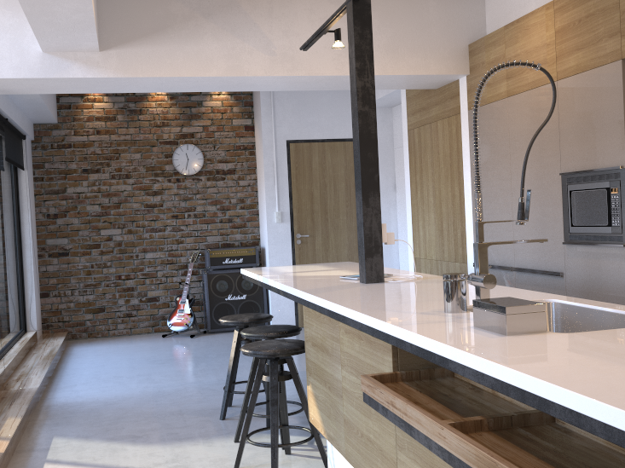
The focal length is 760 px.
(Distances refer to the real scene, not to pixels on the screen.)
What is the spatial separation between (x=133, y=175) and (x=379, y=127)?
287 centimetres

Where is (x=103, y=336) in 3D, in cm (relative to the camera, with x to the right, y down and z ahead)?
(-236, 116, 850)

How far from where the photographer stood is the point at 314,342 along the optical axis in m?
3.41

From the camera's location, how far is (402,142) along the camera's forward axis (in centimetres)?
857

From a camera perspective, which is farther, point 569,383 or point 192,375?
point 192,375

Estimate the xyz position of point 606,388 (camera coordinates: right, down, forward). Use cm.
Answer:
(55, 29, 143)

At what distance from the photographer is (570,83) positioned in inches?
174

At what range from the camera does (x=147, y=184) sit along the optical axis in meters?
8.60

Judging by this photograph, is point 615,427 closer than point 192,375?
Yes

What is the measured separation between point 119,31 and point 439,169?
2.77 metres

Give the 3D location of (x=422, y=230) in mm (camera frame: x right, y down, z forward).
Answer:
(970, -30, 6700)

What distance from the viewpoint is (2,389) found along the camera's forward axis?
5506 mm

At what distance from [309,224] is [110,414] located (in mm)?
4010

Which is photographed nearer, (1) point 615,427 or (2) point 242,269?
(1) point 615,427

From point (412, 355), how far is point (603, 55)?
2.49 meters

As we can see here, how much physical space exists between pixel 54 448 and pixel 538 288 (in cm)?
311

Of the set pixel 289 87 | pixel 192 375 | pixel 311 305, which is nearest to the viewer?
pixel 311 305

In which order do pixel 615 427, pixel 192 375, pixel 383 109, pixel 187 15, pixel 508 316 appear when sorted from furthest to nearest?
1. pixel 383 109
2. pixel 192 375
3. pixel 187 15
4. pixel 508 316
5. pixel 615 427

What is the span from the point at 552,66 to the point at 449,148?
1.56 meters

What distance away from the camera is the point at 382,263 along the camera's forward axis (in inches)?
149

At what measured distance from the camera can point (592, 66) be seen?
421 cm

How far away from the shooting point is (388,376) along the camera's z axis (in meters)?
2.38

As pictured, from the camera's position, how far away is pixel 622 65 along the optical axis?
13.0 ft
